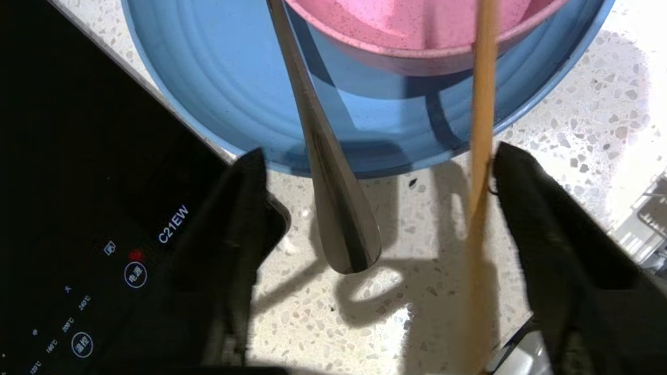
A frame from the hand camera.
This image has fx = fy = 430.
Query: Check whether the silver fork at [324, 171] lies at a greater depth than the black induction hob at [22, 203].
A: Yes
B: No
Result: B
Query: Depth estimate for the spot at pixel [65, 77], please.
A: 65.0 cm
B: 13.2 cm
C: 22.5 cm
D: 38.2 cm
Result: C
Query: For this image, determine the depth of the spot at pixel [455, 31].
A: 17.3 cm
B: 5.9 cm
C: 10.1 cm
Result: A
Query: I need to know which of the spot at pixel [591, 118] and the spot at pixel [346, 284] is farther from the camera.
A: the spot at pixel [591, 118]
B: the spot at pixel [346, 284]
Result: B
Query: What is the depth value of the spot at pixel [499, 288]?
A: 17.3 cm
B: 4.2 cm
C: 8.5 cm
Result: A
